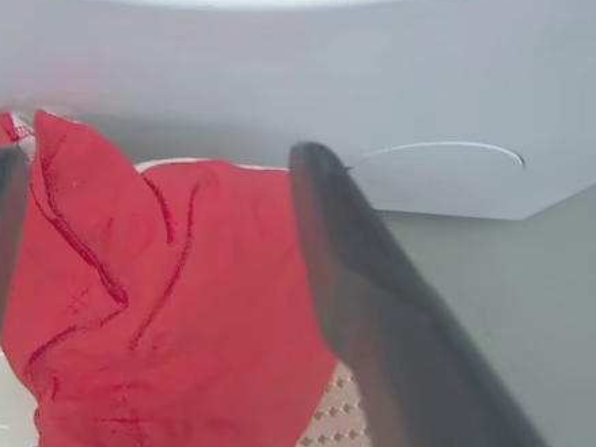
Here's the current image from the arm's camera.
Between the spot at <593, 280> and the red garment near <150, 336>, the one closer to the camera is the red garment near <150, 336>.
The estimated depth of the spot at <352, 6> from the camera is 25.6 cm.
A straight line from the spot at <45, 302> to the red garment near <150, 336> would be 5.7 cm long.
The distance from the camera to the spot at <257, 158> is 38.0 cm.
